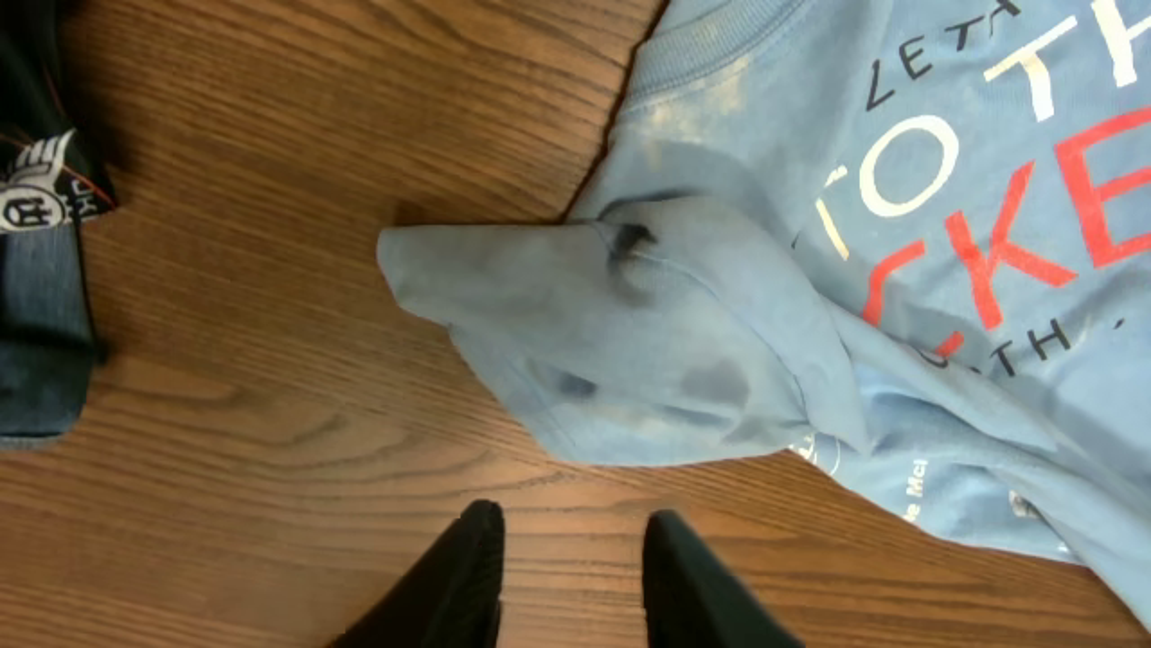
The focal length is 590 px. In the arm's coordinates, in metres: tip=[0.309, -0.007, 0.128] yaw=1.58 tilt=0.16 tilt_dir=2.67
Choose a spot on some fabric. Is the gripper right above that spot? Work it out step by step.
Fabric: pixel (837, 279)
Spot straight below the gripper: (550, 312)
Gap right in the picture ≈ 0.113 m
Gap up in the picture ≈ 0.008 m
Picture right, in the arm's axes = (cos(yaw), sin(yaw)) = (cos(1.58), sin(1.58)) = (-0.009, 1.000)
Picture up, in the arm's axes = (-sin(yaw), cos(yaw)) = (-1.000, -0.009)
Move = gap right × picture right + gap up × picture up = 0.113 × (-0.009, 1.000) + 0.008 × (-1.000, -0.009) = (-0.009, 0.113) m
Target = tip + move = (0.309, -0.007) + (-0.009, 0.113) = (0.300, 0.106) m
Distance to move = √((-0.009)² + 0.113²) = 0.113 m
Lined up (within 0.02 m)? 0.113 ≥ 0.02, so no
